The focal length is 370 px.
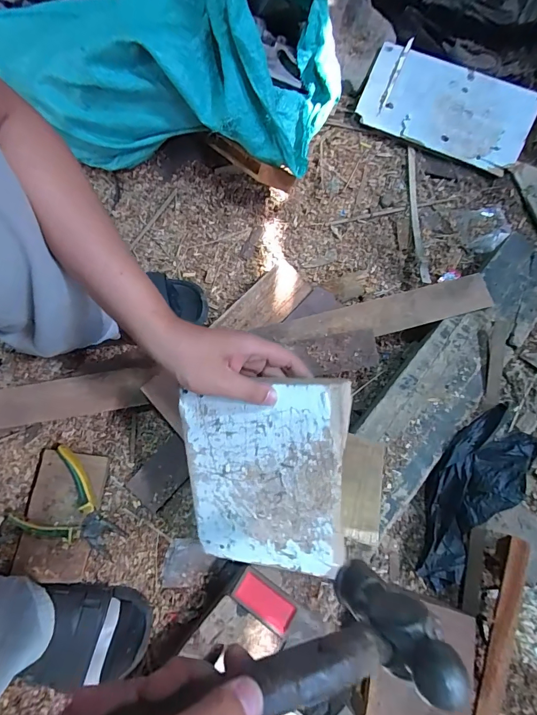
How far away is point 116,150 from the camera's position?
0.669m

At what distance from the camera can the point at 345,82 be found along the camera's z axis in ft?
2.580

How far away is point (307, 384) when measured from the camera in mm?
362

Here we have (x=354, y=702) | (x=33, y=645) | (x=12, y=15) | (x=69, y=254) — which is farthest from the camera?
(x=12, y=15)

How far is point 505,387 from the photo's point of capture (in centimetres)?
64.0

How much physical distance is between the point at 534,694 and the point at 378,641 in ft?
1.611

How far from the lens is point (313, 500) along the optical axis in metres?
0.394

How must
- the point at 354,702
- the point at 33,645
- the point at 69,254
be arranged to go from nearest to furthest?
the point at 69,254 < the point at 33,645 < the point at 354,702

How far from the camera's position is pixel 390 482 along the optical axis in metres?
0.529

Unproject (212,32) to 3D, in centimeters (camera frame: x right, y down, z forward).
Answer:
(-8.3, -48.1, 53.4)

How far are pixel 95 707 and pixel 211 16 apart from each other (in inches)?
30.22

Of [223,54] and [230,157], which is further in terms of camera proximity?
[230,157]

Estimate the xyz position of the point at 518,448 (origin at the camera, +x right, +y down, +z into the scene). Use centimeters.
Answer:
(34.8, 12.6, 53.6)

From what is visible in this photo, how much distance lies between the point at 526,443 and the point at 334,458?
0.336 m

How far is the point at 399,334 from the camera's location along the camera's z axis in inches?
25.85

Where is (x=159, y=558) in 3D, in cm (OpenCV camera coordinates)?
(-16.0, 29.4, 53.9)

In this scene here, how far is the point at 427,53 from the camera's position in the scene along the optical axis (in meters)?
0.763

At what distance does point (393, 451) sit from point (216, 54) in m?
0.650

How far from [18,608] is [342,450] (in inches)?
15.70

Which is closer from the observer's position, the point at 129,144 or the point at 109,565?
the point at 109,565

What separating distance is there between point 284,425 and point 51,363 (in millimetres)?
450

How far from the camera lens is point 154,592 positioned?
1.701ft

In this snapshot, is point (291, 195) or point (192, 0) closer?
point (192, 0)
